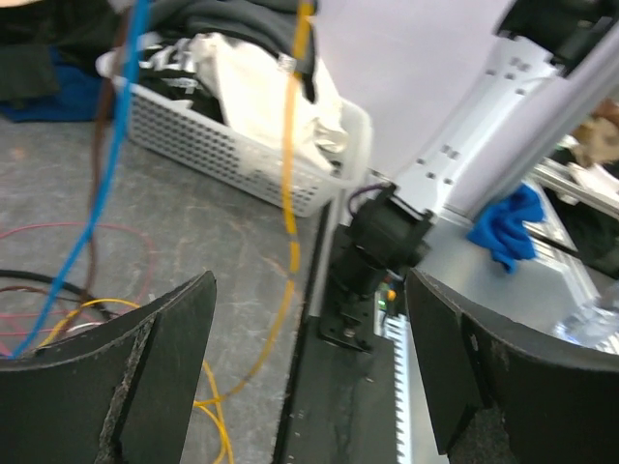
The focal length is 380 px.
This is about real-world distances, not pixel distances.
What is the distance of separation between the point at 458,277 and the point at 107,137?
56.0cm

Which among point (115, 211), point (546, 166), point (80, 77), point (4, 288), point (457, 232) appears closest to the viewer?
point (4, 288)

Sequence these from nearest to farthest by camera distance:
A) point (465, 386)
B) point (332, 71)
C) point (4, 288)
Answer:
point (465, 386) → point (4, 288) → point (332, 71)

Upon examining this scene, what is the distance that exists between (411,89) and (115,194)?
1.556 feet

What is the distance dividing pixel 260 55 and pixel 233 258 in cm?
26.2

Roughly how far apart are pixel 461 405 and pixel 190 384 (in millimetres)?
79

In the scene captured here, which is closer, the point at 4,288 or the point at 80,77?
the point at 4,288

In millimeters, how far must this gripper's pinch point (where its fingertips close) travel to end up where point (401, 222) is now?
259

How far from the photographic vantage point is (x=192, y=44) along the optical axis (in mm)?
480

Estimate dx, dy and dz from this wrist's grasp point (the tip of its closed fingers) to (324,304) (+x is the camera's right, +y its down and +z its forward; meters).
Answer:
(0.013, 0.065, 0.301)

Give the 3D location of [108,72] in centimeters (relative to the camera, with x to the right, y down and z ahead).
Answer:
(-23.6, -18.4, 42.9)

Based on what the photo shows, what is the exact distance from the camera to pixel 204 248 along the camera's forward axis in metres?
0.446

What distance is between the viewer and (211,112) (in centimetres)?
47.4

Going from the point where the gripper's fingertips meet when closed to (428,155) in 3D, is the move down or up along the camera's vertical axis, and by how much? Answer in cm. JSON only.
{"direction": "up", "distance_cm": 9.9}

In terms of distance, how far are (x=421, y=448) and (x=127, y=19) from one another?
650 millimetres

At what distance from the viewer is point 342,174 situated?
1.772 feet

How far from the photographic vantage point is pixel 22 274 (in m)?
0.337

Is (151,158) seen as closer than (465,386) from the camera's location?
No

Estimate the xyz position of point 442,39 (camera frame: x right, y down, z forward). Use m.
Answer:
(0.193, -0.294, 0.569)

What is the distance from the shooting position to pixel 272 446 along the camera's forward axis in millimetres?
328

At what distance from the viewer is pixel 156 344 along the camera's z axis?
9.2 centimetres

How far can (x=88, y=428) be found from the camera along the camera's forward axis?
0.066 meters

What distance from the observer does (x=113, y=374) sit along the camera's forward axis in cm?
7.3

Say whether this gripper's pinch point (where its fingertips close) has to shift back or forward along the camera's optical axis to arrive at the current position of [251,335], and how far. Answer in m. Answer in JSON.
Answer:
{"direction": "forward", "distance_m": 0.244}

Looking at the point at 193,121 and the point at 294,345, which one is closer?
the point at 294,345

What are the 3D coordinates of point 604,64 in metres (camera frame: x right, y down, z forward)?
(0.408, -0.238, 0.528)

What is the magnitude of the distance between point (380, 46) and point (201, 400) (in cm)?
54.8
